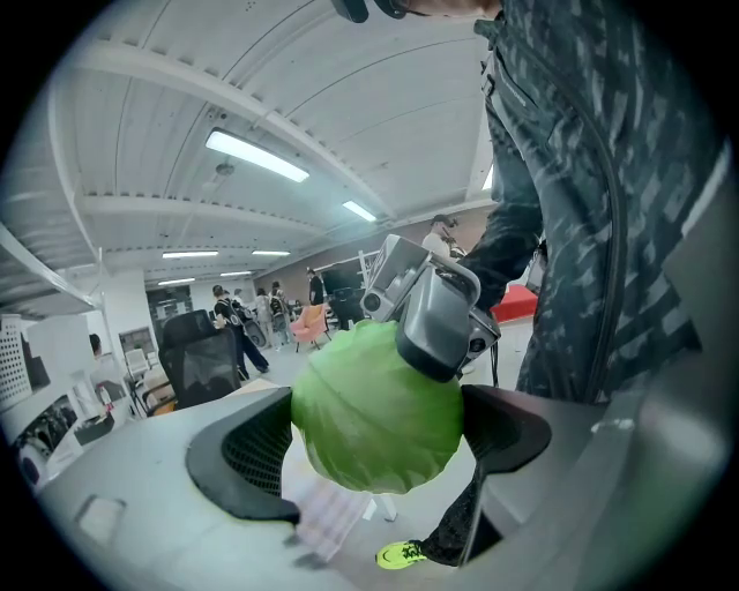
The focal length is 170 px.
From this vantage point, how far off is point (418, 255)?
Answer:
Estimated at 6.2 inches.
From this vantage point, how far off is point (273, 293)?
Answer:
Estimated at 149.9 inches.
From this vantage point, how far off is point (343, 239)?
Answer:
Estimated at 182.3 inches.
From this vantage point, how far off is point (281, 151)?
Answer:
Estimated at 62.3 inches.
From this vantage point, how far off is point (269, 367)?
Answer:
Estimated at 101.4 inches.
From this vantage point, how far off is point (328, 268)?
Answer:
Estimated at 190.8 inches.
